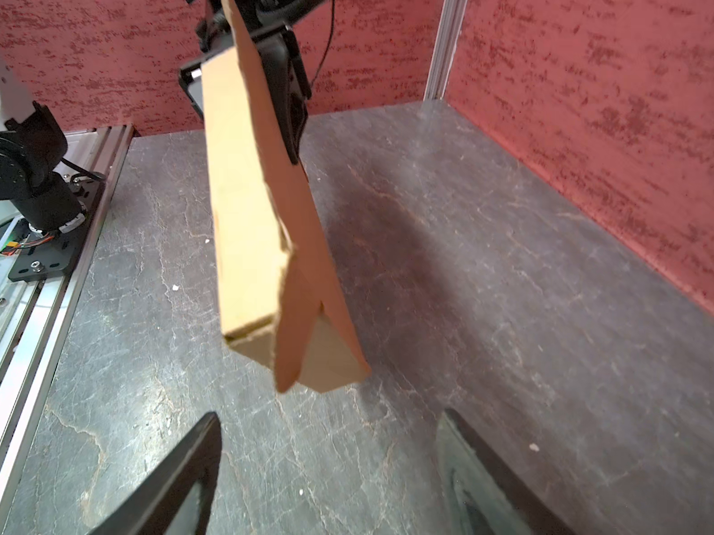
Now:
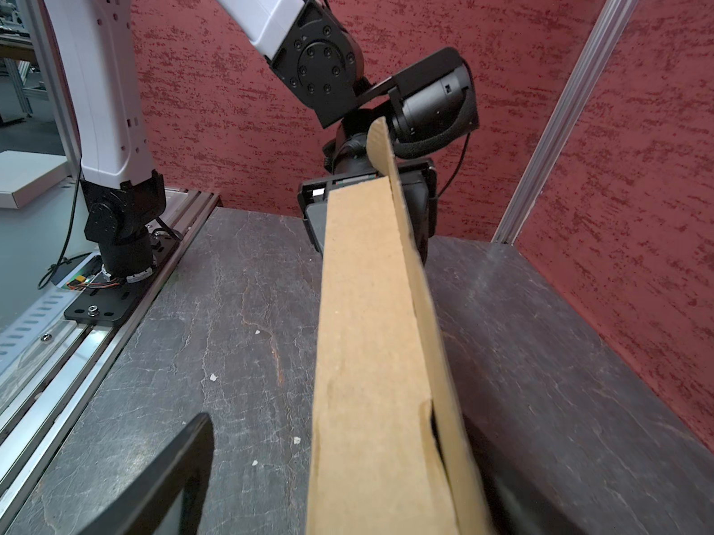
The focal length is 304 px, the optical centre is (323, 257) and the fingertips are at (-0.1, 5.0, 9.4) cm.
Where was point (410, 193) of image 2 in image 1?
[272, 53]
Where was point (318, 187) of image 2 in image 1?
[195, 68]
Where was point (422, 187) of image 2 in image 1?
[281, 47]
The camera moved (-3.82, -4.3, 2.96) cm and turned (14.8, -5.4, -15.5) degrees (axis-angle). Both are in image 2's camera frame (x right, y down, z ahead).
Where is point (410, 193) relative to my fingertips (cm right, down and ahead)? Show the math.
In image 1: (272, 53)
Lens distortion: small
Corrected for the turn = (272, 53) rotated by (-14.8, 5.4, 15.5) degrees = (345, 150)
Disparity in x = 345 - 410 = -65 px
Pixels from centre = 345 - 323 = 22 px
Depth = (focal length * move right - pixels from centre * move ahead) / disparity = (304 * (-3.82) - 22 * 2.96) / (-65) = (-1161.28 - 65.12) / (-65) = -1226.4 / (-65) = 18.9 cm
Right of the camera ~ 5.4 cm
Down from the camera ~ -3.7 cm
From the fingertips = (right, down, depth) - fingertips = (5.4, -3.7, 18.9) - (-0.1, 5.0, 9.4) = (5.5, -8.7, 9.5) cm
Is that point where the fingertips would close? no
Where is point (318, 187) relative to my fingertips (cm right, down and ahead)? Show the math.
In image 1: (195, 68)
Lens distortion: small, but non-square pixels can throw off triangulation
Depth by eye ~ 22.6 cm
Right of the camera ~ -0.4 cm
Down from the camera ~ -4.9 cm
From the fingertips = (right, down, depth) - fingertips = (-0.4, -4.9, 22.6) - (-0.1, 5.0, 9.4) = (-0.3, -9.9, 13.2) cm
Is that point where the fingertips would close? no
